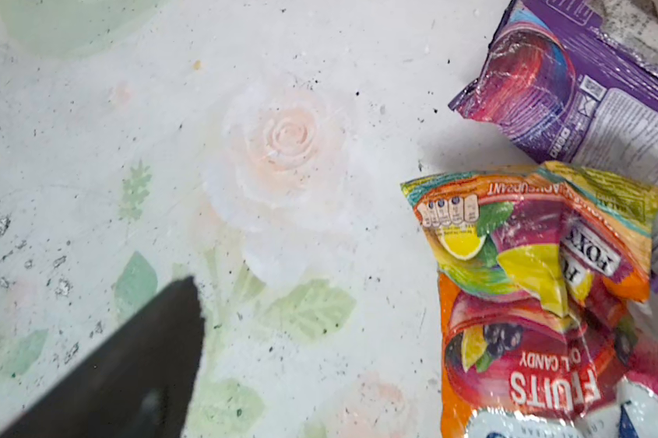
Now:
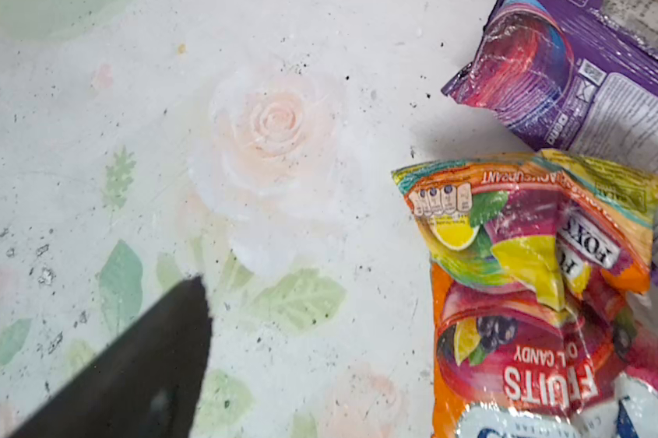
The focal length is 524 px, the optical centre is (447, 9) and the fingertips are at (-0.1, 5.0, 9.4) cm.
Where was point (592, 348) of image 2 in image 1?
[595, 353]
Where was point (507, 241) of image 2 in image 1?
[512, 250]
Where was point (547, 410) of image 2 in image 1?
[552, 414]
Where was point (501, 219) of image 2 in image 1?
[507, 228]
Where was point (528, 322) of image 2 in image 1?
[533, 329]
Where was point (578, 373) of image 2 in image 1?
[581, 377]
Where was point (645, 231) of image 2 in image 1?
[644, 240]
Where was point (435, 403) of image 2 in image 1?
[443, 410]
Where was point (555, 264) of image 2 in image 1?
[559, 271]
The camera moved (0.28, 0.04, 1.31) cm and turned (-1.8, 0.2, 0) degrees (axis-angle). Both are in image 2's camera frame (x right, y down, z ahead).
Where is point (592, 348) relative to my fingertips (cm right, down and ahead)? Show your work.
In image 1: (595, 353)
Lens distortion: small, but non-square pixels can throw off triangulation
Depth by eye ≈ 21.3 cm
Right of the camera ≈ 6.0 cm
Down from the camera ≈ 12.9 cm
Offset = (right, down, depth) - fingertips = (6.0, 12.9, 21.3) - (-0.1, 5.0, 9.4) = (6.1, 7.9, 11.9) cm
Is that point where the fingertips would close? no
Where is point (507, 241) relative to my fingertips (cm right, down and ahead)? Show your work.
In image 1: (512, 250)
Lens distortion: small, but non-square pixels can throw off triangulation
Depth by eye ≈ 22.6 cm
Right of the camera ≈ 2.6 cm
Down from the camera ≈ 9.3 cm
Offset = (right, down, depth) - fingertips = (2.6, 9.3, 22.6) - (-0.1, 5.0, 9.4) = (2.7, 4.3, 13.2) cm
Is that point where the fingertips would close? no
